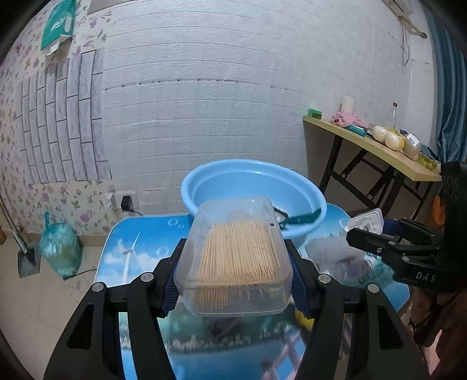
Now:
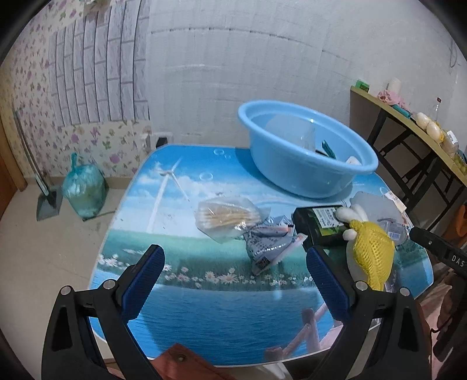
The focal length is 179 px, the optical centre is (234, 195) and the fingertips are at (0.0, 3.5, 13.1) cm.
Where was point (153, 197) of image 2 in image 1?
[120, 276]
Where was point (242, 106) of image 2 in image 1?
[186, 178]
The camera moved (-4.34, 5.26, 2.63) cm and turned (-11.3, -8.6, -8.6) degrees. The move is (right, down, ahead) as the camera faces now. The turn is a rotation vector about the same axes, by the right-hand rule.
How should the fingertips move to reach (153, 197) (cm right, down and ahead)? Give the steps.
In image 1: (120, 276)
Lens distortion: too large to triangulate
Depth ≈ 24.0 cm
Right of the camera ≈ -11.6 cm
Down from the camera ≈ 0.3 cm
Offset = (right, down, depth) − fingertips = (-11.6, 0.3, 24.0) − (0.0, 3.5, 13.1) = (-11.6, -3.2, 10.9) cm
Would the fingertips close on that exact spot? no
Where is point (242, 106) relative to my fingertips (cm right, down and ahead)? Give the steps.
In image 1: (186, 178)
Lens distortion: too large to triangulate
Depth ≈ 28.1 cm
Right of the camera ≈ 1.4 cm
Down from the camera ≈ -15.2 cm
Offset = (right, down, depth) − fingertips = (1.4, -15.2, 28.1) − (0.0, 3.5, 13.1) = (1.4, -18.7, 15.0) cm
Would the fingertips close on that exact spot? no
